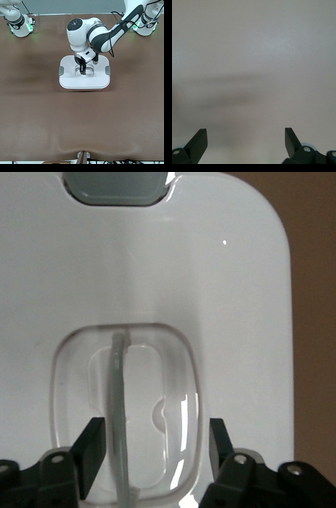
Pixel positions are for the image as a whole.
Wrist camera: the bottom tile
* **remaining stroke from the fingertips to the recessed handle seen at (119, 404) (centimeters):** 2.2
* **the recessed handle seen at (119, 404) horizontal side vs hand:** left
